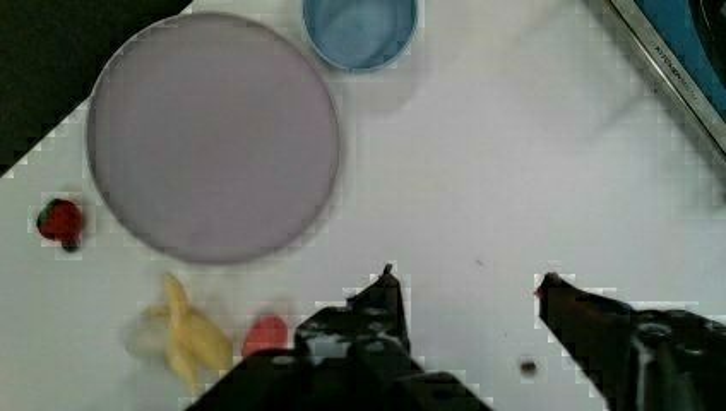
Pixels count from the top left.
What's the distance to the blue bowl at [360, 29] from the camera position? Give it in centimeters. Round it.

54 centimeters, roughly.

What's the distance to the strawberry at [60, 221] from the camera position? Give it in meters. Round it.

About 0.52 meters.

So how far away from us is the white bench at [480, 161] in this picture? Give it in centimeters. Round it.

Close to 54 centimeters.

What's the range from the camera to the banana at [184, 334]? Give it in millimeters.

I'd estimate 518 millimeters.

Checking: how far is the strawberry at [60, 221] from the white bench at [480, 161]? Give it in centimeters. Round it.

~42 centimeters

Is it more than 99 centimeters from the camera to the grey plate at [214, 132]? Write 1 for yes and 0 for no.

0

